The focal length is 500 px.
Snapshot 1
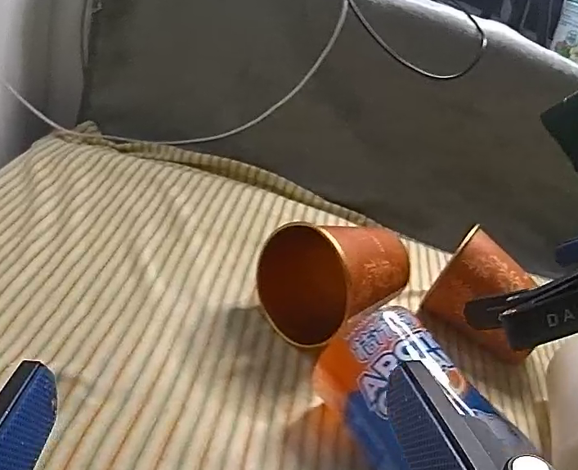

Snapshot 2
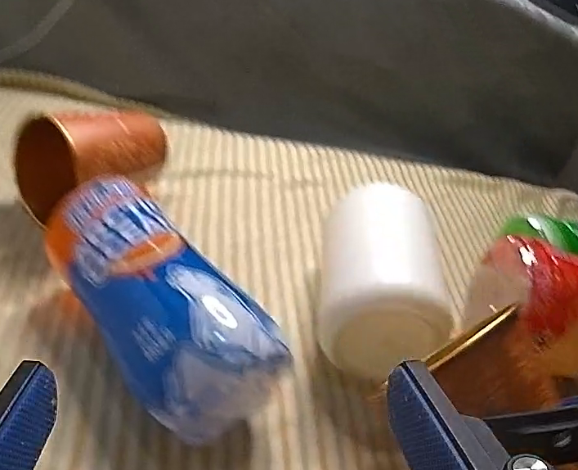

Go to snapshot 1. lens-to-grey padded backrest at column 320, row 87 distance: 0.447 metres
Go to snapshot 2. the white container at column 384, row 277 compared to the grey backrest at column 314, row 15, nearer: the white container
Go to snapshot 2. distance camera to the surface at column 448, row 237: 0.412 metres
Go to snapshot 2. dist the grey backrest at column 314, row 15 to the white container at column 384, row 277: 0.316 metres
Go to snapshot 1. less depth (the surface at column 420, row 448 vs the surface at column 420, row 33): the surface at column 420, row 448
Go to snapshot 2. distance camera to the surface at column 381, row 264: 0.247 metres
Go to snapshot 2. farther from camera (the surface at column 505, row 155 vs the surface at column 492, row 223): the surface at column 505, row 155
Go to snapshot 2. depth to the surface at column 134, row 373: 0.188 metres
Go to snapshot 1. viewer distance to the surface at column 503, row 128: 0.453 metres
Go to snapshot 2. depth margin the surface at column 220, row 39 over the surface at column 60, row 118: 0.196 metres
